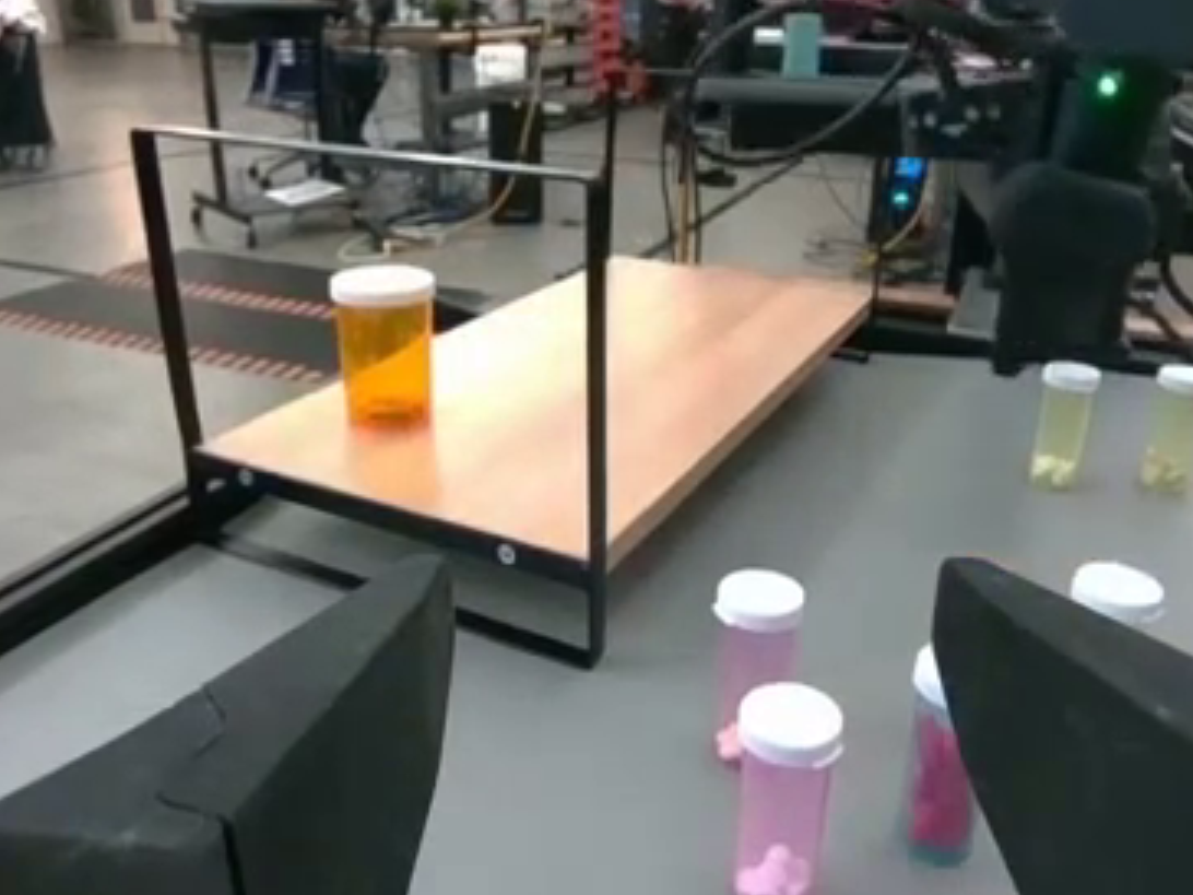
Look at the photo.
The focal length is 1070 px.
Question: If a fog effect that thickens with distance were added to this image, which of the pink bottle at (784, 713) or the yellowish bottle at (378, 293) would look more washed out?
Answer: The yellowish bottle.

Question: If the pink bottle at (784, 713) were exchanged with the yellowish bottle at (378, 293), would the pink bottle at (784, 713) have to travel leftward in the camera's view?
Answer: Yes.

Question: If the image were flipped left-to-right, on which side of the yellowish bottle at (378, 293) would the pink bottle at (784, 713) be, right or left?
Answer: Left.

